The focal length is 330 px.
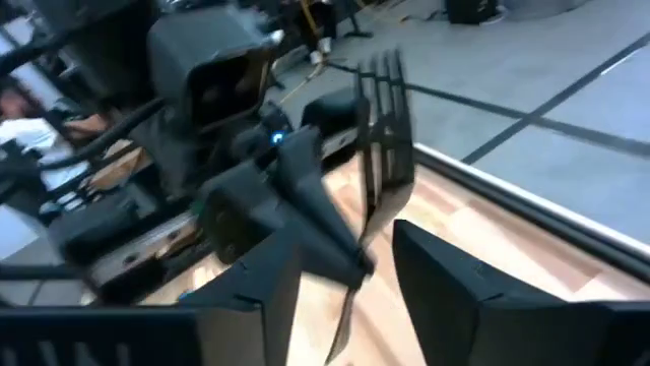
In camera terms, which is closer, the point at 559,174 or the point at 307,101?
the point at 559,174

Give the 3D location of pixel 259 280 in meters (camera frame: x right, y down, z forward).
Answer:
(-0.013, 0.020, 0.067)

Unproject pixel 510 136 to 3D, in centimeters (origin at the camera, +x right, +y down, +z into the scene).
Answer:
(102.5, -23.9, 180.4)

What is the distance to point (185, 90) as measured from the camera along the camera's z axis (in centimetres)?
14.7

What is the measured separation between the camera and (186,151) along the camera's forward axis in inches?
6.95

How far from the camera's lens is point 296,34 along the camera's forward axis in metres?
4.164

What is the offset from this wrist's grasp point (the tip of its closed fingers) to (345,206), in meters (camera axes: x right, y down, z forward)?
(0.029, 0.028, 0.476)

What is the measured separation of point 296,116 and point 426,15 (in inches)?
85.68

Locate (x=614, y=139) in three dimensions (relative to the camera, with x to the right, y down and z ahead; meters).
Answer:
(1.324, -0.184, 1.488)

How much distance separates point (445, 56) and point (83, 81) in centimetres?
317.8

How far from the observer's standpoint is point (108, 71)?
0.178 metres

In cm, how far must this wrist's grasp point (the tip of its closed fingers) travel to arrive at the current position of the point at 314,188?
6.2

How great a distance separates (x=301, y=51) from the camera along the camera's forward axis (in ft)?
14.542

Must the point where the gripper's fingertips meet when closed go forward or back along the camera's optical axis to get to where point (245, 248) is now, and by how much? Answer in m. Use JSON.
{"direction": "forward", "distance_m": 0.057}

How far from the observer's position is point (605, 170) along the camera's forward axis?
139.2cm

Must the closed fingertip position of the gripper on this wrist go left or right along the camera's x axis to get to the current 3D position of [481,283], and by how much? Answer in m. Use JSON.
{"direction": "right", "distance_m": 0.021}

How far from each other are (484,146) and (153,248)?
6.404 feet

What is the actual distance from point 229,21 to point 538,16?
135.32 inches

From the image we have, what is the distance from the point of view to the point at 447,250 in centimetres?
8.3

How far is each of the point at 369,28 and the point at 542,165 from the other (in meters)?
3.685

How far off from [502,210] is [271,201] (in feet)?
1.261

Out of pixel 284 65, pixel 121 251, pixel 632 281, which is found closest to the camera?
pixel 121 251

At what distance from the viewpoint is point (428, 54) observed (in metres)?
3.126

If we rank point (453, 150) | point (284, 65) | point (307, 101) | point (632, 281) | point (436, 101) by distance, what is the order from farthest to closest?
1. point (284, 65)
2. point (307, 101)
3. point (436, 101)
4. point (453, 150)
5. point (632, 281)

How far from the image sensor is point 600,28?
221.2 cm

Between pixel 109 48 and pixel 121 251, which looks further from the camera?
pixel 109 48
